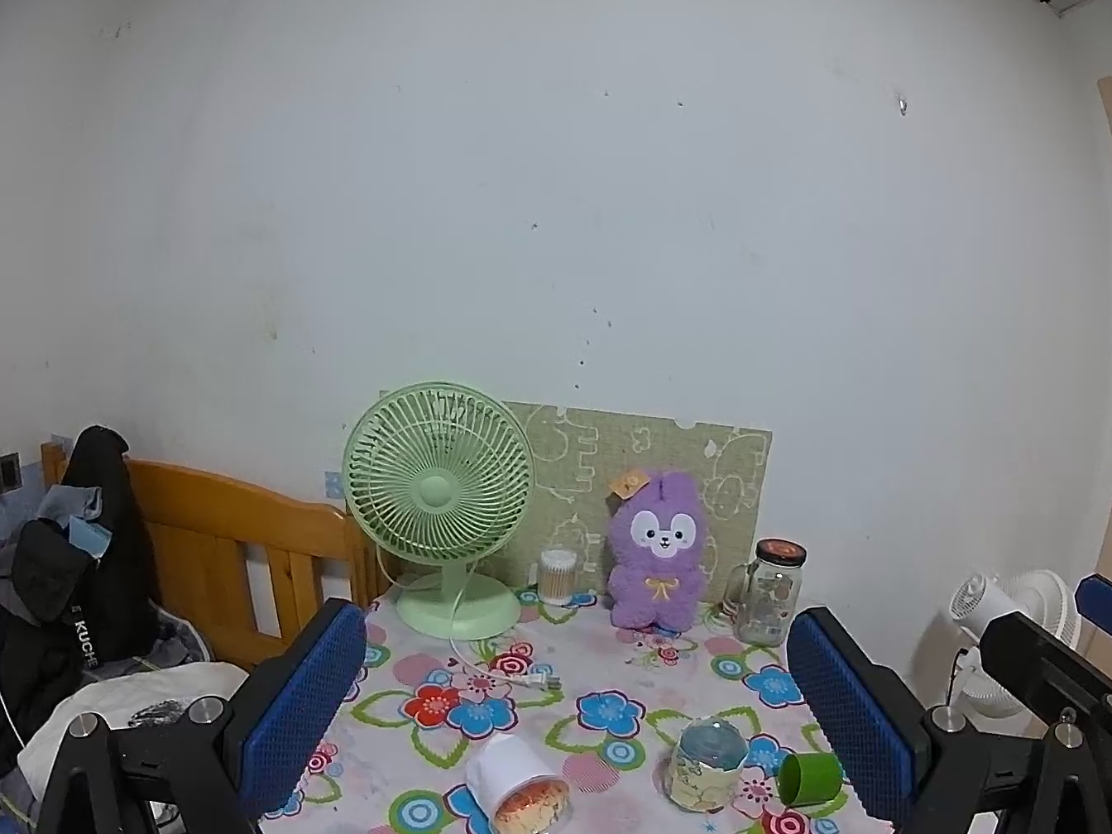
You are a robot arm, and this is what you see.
If the small green cup at (809,777) stays put and the white paper cup at (515,788) is nudged sideways toward it, is the white paper cup at (515,788) nudged left or right?
right
Is the sign of range_to(the cotton swab jar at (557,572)) minus range_to(the white paper cup at (515,788)) positive or negative?
positive
Suppose the robot is aiming for the purple plush toy but is positioned above the green desk fan by mistake. To fix this, should it move right or left?
right
Would someone who claims the small green cup at (809,777) lies right of the image centre be mistaken?
no
If the robot must leave behind whichever item appears nearer the top of the photo, which of the green desk fan or the small green cup at (809,777) does it take?
the small green cup
To bring the camera into contact with one of the cotton swab jar or the white paper cup at (515,788), which needs more travel?
the cotton swab jar
